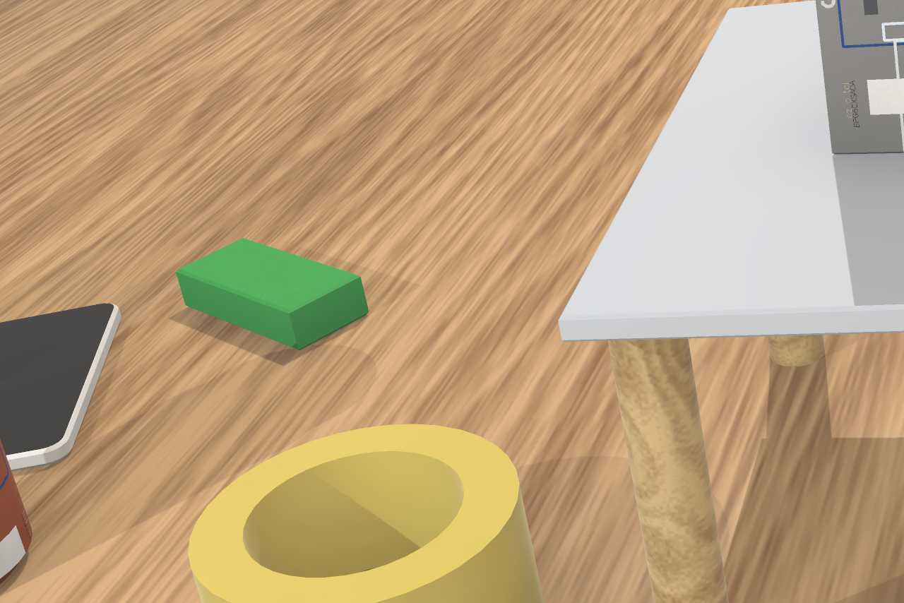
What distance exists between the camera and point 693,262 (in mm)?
469

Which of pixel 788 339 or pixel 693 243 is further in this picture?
pixel 788 339

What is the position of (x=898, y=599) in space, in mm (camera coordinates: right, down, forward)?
(144, 96, 549)

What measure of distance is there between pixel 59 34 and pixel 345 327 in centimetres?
76.4

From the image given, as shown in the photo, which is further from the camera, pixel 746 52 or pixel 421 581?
pixel 746 52

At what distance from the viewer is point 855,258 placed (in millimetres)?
452

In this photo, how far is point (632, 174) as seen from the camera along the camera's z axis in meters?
0.926

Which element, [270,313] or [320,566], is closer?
[320,566]

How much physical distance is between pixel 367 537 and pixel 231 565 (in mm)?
77

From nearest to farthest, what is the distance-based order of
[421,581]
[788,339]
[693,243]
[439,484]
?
[693,243], [421,581], [439,484], [788,339]

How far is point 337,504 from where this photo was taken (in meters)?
0.612

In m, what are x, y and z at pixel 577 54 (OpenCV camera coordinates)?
(0.084, -0.166, 1.141)

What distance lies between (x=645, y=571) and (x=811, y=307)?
185 mm

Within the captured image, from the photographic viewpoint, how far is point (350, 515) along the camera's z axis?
24.21 inches

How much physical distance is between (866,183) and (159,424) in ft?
1.247

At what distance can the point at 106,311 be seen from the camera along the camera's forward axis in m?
0.875

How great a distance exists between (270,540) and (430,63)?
2.113ft

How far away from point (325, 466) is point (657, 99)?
1.609 feet

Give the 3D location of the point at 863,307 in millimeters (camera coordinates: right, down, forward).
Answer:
(103, 2, 427)

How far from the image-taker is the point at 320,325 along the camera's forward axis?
810 millimetres

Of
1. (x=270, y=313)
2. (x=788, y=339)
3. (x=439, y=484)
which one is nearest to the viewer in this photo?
(x=439, y=484)

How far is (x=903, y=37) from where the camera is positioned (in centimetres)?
49.3

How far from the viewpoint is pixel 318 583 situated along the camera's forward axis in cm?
53.5
